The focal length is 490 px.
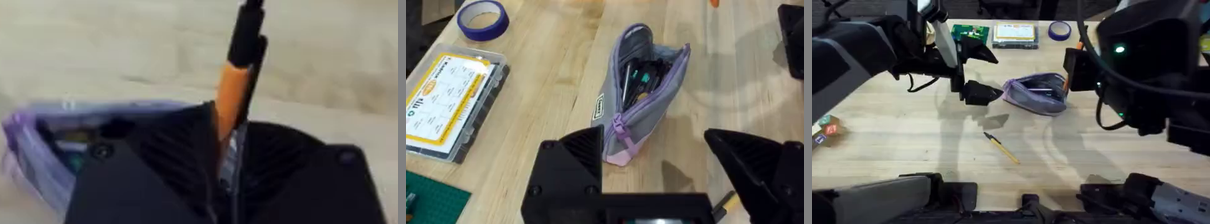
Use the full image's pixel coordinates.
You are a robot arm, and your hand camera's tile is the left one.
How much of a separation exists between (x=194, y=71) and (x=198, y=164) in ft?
1.06

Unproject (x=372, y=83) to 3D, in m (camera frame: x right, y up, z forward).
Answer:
(0.173, 0.029, 0.480)

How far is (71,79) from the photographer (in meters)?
0.47

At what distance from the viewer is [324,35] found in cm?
49.8

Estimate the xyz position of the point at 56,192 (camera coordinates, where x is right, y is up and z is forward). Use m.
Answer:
(-0.104, -0.059, 0.368)

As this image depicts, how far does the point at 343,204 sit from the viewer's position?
0.454 feet

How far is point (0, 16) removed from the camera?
0.49m

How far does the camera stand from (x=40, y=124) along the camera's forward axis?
35.8cm

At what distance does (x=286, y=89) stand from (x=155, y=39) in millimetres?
140

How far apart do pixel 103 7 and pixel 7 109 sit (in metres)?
0.14

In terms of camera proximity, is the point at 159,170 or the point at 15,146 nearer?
the point at 159,170

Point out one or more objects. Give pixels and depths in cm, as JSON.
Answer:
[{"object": "orange pen", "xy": [235, 85], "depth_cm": 19.1}]

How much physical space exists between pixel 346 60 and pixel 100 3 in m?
0.26

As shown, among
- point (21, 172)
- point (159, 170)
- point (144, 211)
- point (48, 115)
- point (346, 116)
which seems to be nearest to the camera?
point (144, 211)

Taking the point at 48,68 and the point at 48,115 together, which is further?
the point at 48,68

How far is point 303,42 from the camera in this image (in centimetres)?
49.4

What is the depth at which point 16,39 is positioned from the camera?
0.48m

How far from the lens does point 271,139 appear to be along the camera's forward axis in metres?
0.17
